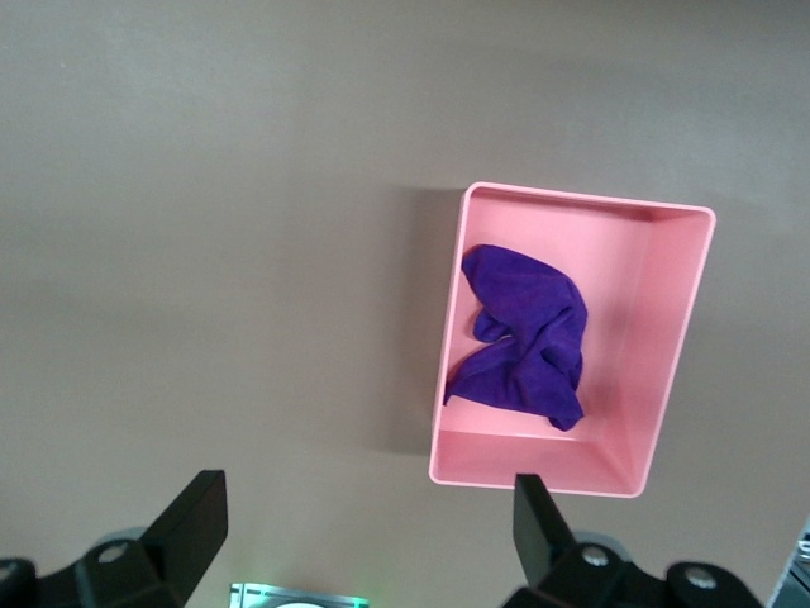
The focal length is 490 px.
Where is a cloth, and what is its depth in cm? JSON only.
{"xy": [533, 336], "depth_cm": 54.3}
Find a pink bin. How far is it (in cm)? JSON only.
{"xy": [663, 317], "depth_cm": 52.9}
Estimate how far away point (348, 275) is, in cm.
57.3
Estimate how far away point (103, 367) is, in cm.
59.9
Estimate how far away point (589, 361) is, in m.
0.605
